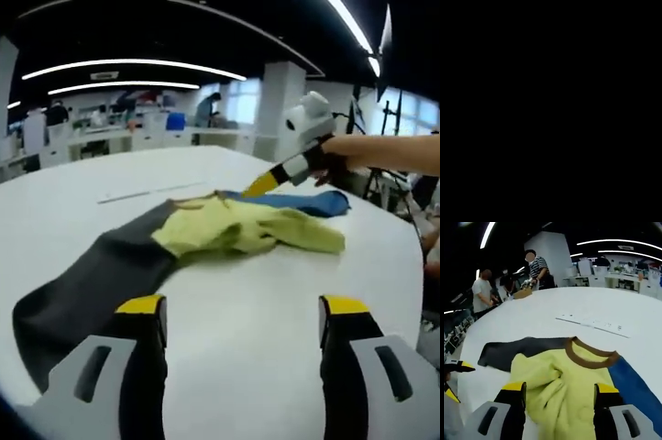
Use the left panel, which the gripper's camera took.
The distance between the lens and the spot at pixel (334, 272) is 0.24 m.
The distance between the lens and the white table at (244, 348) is 0.15 m.
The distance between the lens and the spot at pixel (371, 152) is 0.20 m.
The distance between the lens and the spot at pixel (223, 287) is 0.21 m.
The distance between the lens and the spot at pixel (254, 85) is 4.04 m.
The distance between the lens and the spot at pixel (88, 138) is 1.80 m.
